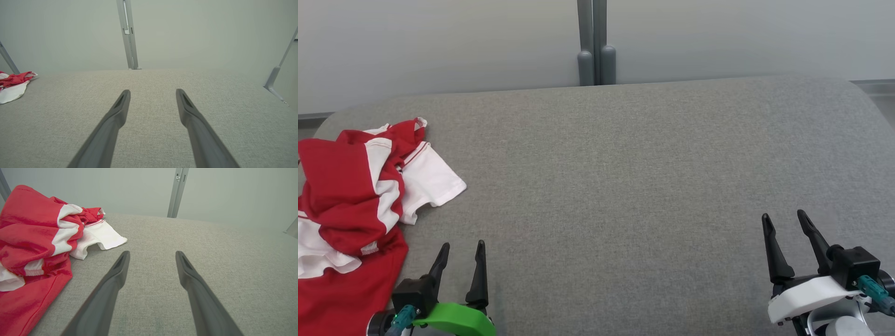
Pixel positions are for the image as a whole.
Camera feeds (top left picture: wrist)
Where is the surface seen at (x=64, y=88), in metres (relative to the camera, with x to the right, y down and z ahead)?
(-0.280, 0.014, 0.378)

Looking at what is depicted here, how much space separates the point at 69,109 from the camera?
285mm

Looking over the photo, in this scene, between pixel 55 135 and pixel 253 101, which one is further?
pixel 253 101

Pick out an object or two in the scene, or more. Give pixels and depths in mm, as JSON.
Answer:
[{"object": "slanted grey bracket", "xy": [276, 74], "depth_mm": 754}]

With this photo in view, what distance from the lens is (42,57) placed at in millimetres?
846

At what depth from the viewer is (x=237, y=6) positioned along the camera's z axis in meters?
0.596

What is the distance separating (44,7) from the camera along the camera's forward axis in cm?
66.8

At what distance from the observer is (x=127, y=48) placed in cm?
76.5

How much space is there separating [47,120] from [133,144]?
21.8cm

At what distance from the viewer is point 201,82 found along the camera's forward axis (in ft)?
1.185

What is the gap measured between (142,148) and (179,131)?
0.075 meters

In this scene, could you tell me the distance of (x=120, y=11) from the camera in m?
0.654

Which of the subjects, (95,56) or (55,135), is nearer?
(55,135)

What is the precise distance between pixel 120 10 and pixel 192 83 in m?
0.594

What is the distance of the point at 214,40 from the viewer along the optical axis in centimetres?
69.9

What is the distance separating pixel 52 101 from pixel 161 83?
0.319 m

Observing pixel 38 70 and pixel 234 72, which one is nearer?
pixel 234 72

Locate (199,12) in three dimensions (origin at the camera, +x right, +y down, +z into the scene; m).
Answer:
(0.283, -0.398, 0.630)
